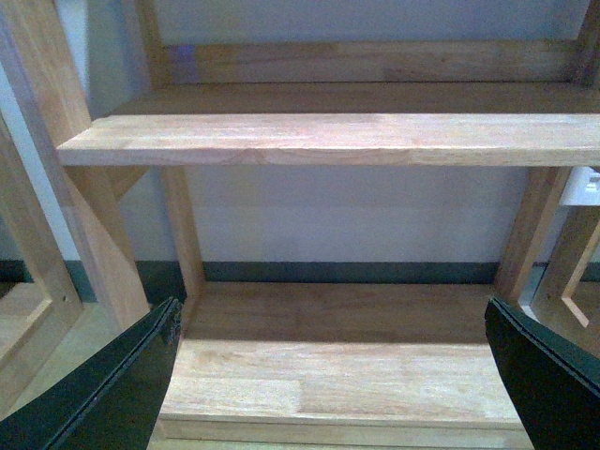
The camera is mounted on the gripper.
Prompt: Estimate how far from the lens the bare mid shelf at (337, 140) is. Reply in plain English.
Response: The bare mid shelf at (337, 140) sits 13.7 in from the camera.

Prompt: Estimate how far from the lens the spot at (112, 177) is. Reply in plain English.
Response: The spot at (112, 177) sits 16.6 in from the camera.

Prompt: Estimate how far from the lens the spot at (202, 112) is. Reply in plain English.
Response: The spot at (202, 112) sits 17.4 in from the camera.

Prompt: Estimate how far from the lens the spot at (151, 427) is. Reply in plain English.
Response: The spot at (151, 427) sits 3.4 in from the camera.

